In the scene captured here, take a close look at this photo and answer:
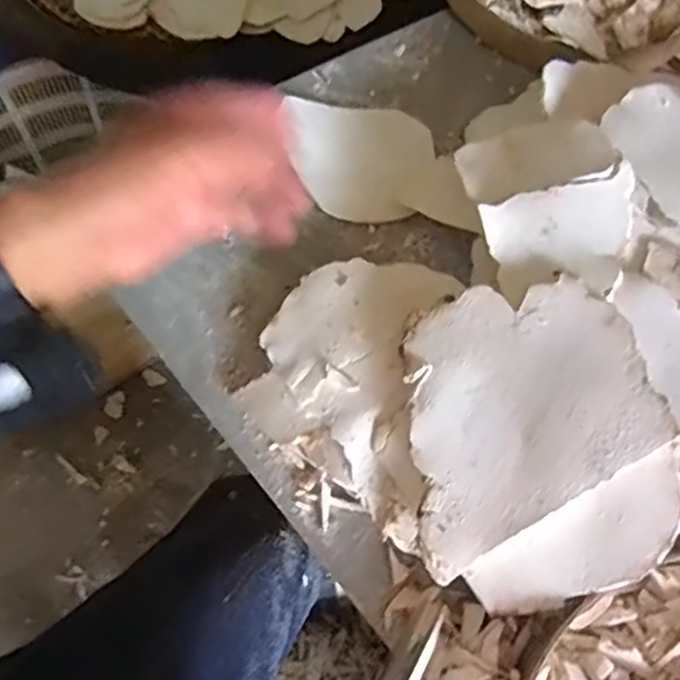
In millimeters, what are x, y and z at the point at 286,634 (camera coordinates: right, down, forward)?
(-40, 230, 537)

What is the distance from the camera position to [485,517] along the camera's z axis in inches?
15.45

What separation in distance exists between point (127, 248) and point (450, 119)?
1.272 ft

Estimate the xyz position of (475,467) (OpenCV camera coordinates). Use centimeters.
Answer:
(8.3, 7.7, 40.3)

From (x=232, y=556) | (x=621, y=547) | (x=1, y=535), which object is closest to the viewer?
(x=621, y=547)

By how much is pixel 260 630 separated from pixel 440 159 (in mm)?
410

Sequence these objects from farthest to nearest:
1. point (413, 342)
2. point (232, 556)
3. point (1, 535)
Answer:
point (1, 535) → point (232, 556) → point (413, 342)

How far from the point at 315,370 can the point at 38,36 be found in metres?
0.854

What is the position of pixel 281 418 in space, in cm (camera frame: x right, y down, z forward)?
(-3.7, 5.1, 45.0)

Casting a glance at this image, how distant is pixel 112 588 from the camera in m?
0.539

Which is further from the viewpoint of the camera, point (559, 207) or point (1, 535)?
point (1, 535)

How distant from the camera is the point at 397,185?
56.6 centimetres

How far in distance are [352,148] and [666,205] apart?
0.257 meters

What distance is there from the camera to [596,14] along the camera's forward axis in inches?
24.95

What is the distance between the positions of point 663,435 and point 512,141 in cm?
25.8

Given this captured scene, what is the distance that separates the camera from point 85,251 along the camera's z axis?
31.2cm

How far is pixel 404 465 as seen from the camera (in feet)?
1.417

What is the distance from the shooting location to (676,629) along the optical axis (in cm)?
38.4

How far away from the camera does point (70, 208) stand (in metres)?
0.303

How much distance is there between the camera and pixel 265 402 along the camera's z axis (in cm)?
46.3

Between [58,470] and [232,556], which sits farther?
[58,470]

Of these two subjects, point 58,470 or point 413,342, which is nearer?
point 413,342

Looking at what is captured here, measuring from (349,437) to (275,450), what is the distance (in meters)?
0.057
